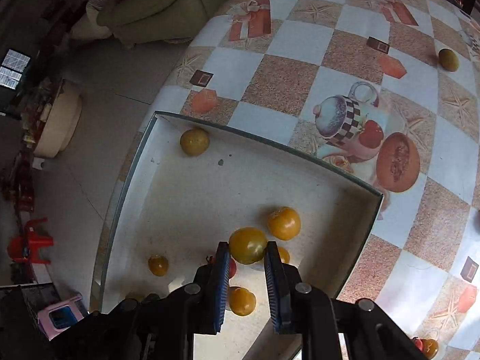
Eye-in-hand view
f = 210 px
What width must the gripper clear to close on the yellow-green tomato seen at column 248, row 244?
2.0 cm.

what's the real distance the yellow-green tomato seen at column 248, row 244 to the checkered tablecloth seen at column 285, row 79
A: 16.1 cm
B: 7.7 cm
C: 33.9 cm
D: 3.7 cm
A

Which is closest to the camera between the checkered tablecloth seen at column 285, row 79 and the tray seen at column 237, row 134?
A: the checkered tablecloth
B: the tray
B

